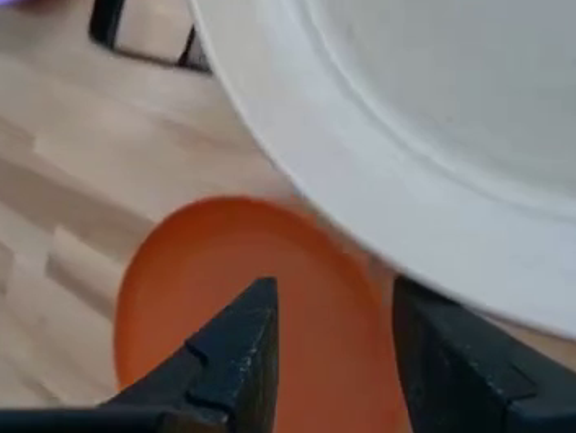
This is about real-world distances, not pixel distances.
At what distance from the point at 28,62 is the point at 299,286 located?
30.3 centimetres

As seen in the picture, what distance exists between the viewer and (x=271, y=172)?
325mm

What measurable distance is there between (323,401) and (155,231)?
14.4 centimetres

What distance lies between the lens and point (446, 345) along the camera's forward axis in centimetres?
7.6

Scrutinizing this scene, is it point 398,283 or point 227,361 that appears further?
point 398,283

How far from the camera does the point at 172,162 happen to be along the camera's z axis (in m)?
0.36

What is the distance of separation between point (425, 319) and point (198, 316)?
0.910 ft

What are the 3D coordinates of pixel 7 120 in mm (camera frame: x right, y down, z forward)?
(-240, -82, 447)

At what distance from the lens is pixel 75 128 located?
407 millimetres

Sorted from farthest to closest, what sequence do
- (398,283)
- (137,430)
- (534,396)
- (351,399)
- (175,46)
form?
1. (175,46)
2. (351,399)
3. (398,283)
4. (534,396)
5. (137,430)

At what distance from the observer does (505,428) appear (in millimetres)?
62

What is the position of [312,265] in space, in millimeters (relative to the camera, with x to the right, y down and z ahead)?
(14, 28, 302)

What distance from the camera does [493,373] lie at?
6.6cm

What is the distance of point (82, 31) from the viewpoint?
0.40 meters

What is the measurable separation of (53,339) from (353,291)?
0.28 metres

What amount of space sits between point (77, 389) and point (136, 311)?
119 millimetres

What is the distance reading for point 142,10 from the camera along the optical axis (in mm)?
368

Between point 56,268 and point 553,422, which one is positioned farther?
point 56,268

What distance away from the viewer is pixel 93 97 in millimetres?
395

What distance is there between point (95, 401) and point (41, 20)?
0.31 meters

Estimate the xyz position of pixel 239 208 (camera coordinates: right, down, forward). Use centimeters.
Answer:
(-2.9, -0.5, 31.0)

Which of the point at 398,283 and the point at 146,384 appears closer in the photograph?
the point at 146,384

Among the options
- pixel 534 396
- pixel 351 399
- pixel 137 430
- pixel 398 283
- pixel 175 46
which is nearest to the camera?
pixel 137 430
